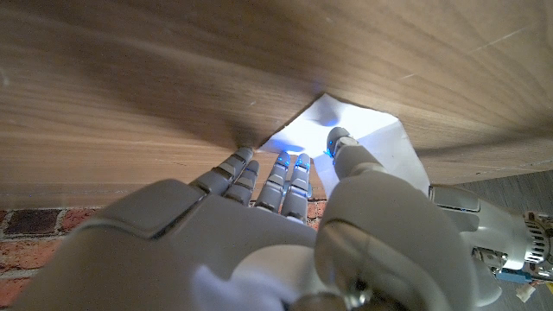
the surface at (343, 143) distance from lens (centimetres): 11.2
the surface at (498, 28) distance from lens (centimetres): 8.1
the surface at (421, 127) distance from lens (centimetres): 17.5
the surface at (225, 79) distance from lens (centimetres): 9.6
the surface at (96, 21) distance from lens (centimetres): 6.5
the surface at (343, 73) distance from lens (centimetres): 9.9
